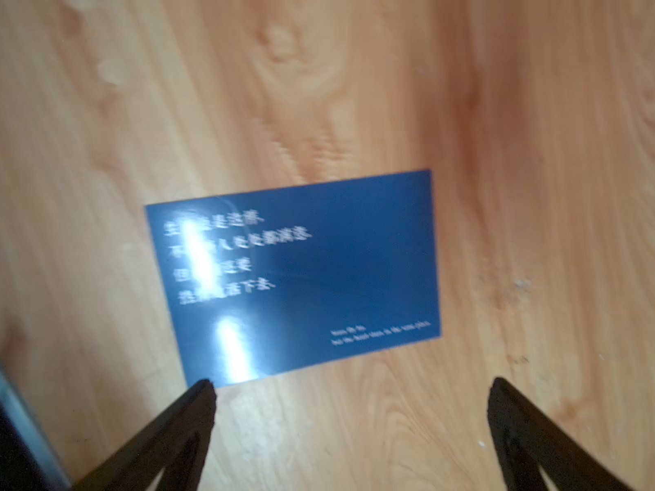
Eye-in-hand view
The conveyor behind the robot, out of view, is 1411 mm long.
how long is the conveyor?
The conveyor is 1411 mm long.

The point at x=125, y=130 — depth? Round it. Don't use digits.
Thirteen centimetres

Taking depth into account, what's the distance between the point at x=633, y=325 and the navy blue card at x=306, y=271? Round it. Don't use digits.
Twenty-two centimetres

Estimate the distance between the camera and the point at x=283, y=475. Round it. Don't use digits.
Seventeen centimetres

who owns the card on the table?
can't tell from the photo

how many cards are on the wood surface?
just one

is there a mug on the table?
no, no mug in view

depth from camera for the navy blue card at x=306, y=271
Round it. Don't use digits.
Fifteen centimetres

